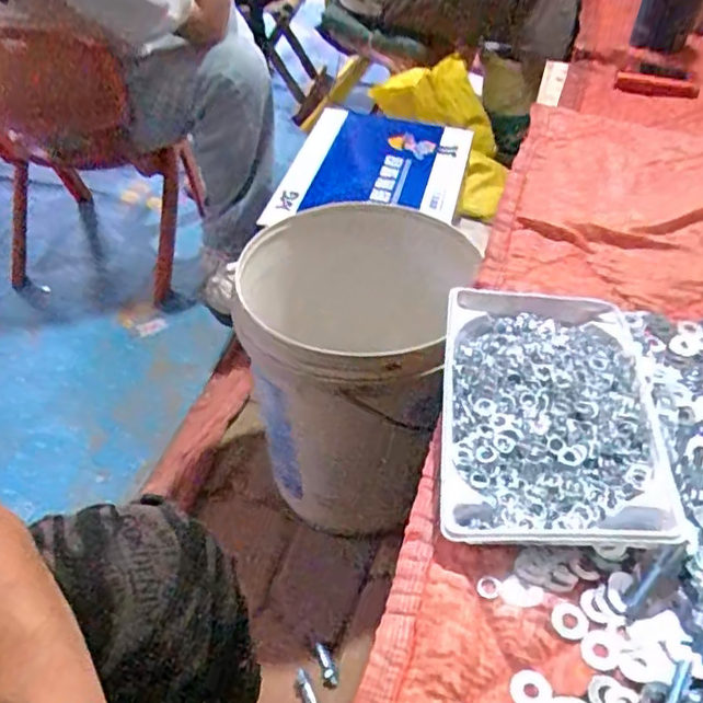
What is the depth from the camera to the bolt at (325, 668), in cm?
87.2
